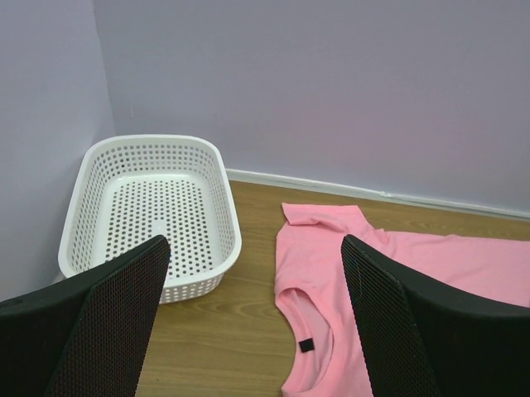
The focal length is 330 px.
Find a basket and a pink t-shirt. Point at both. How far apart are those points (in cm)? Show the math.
Basket: at (144, 186), depth ~ 64.9 cm
Pink t-shirt: at (489, 268), depth ~ 63.5 cm
Offset in the image plane ~ 70.5 cm
Depth offset = 64.9 - 63.5 = 1.4 cm
Straight-line distance = sqrt(offset in the image plane**2 + depth offset**2) = sqrt(70.5**2 + 1.4**2) = 70.5 cm
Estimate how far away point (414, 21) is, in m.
0.545
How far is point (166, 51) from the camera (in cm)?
59.0
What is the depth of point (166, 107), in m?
0.661
